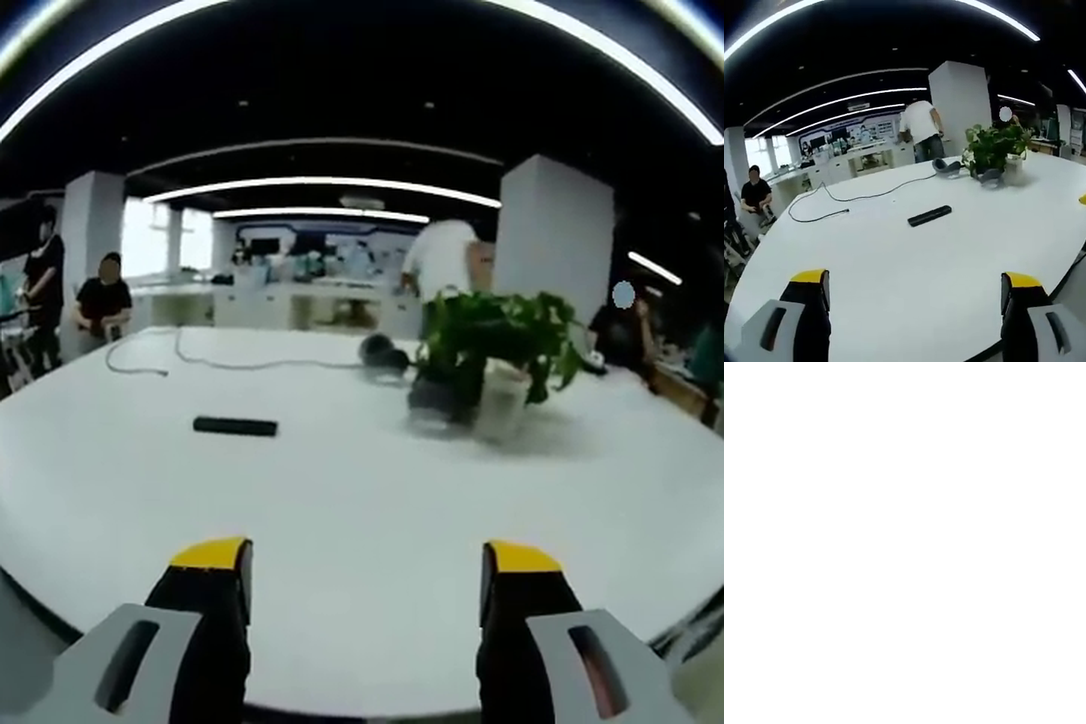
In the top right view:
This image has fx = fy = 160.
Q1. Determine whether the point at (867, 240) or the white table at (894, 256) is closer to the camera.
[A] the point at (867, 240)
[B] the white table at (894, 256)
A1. [B] the white table at (894, 256)

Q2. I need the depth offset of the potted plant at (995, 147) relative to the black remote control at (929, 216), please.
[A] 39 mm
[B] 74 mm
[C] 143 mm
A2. [C] 143 mm

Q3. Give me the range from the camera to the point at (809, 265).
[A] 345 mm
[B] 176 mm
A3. [A] 345 mm

